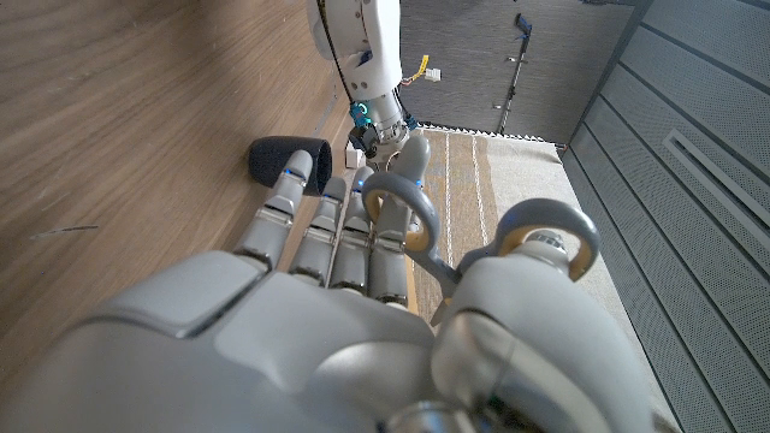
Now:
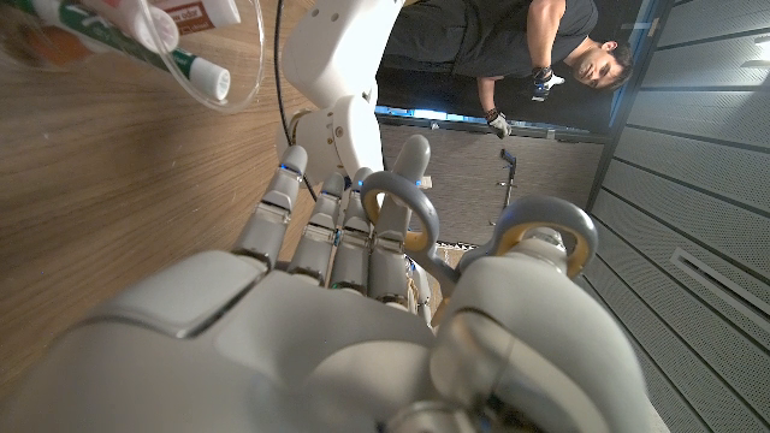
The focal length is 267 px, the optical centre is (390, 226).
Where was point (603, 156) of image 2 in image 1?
[629, 23]
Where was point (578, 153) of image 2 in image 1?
[602, 18]
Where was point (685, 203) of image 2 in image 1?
[697, 80]
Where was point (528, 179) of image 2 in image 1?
[541, 53]
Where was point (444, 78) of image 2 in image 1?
out of view
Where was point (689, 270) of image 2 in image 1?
[679, 152]
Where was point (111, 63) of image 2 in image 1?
out of view
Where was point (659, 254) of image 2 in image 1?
[655, 136]
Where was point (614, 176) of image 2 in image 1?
[634, 47]
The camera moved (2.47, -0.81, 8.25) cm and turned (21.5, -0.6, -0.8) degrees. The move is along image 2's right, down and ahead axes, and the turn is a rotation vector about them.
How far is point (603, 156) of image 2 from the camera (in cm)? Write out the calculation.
Match in image 1: (629, 23)
Lens distortion: small, but non-square pixels can throw off triangulation
Depth by eye: about 193.2 cm
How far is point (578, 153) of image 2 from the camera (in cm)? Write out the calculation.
Match in image 1: (602, 18)
Lens distortion: small, but non-square pixels can throw off triangulation
Depth by eye: about 194.8 cm
